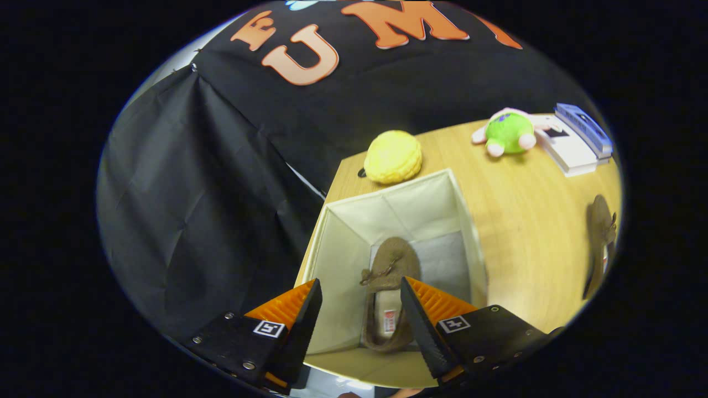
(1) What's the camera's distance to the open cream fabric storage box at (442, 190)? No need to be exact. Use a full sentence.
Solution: The distance between the camera and the open cream fabric storage box at (442, 190) comes out to 216 mm.
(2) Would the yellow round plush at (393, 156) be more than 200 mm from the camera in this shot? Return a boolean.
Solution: True
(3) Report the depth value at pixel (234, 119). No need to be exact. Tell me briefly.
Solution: The depth at pixel (234, 119) is 563 mm.
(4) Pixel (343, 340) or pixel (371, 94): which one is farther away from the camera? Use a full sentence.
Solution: Between pixel (371, 94) and pixel (343, 340), the one that lies farther from the camera is pixel (371, 94).
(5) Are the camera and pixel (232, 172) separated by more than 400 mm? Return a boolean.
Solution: True
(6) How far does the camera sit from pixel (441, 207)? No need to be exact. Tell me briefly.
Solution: The image puts pixel (441, 207) at a depth of 240 mm.
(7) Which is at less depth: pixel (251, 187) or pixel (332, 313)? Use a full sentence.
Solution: Pixel (251, 187) and pixel (332, 313) differ in depth, and the closer of them is pixel (332, 313).
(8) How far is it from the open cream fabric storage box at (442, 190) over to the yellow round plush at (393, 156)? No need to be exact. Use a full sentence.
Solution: The open cream fabric storage box at (442, 190) and the yellow round plush at (393, 156) sit about 208 mm from each other.
